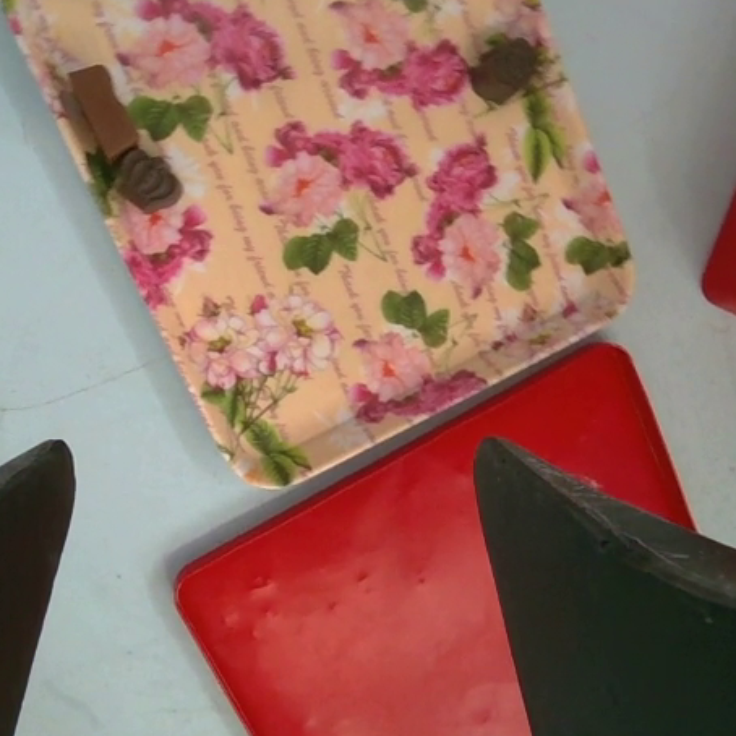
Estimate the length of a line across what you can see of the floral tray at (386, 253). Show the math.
Physical size ≈ 21.5 cm
Edge pixels: (116, 245), (548, 36)
Size in the image = √((548 - 116)² + (245 - 36)²) = 480 px
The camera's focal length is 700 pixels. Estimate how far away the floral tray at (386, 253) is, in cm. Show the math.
Distance = focal length · physical size / size in the image = 700 · 21.5 / 480 = 31.4 cm
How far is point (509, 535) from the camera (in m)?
0.126
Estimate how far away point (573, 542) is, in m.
0.100
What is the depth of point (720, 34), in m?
0.342
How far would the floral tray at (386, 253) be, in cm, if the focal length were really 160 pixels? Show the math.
Distance = focal length · physical size / size in the image = 160 · 21.5 / 480 = 7.2 cm
